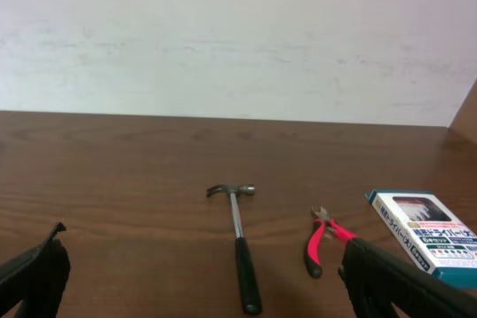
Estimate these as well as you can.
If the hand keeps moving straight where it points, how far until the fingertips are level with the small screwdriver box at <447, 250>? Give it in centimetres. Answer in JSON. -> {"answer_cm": 15.7}
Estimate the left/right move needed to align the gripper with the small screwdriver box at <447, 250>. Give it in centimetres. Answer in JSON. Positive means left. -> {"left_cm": -25.1}
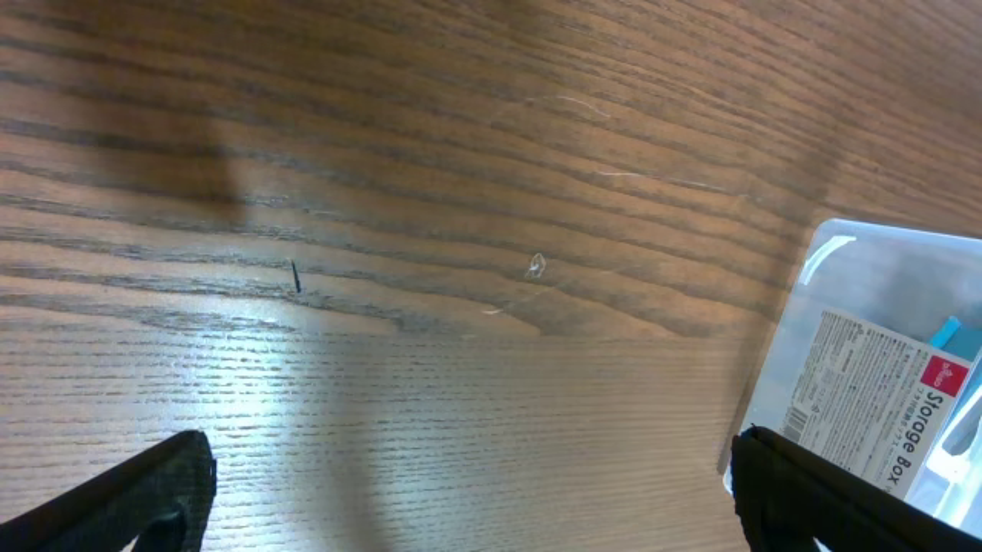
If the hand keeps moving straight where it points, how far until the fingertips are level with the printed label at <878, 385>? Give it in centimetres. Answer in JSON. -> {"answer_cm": 9.7}
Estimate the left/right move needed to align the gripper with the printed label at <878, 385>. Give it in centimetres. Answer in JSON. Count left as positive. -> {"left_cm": -16.4}
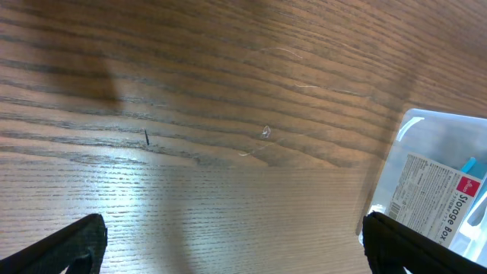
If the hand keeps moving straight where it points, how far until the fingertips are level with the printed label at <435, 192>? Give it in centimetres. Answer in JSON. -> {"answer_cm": 9.6}
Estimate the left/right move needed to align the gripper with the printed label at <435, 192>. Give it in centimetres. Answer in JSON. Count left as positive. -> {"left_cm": -16.4}
